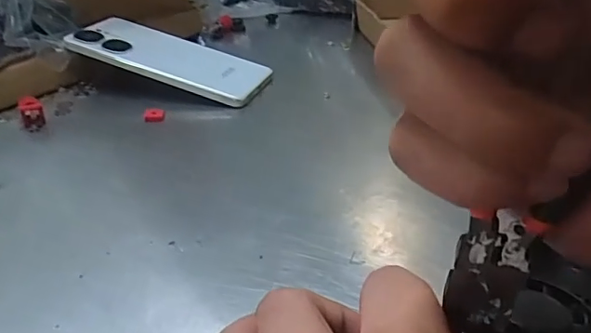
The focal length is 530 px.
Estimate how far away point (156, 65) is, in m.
0.443
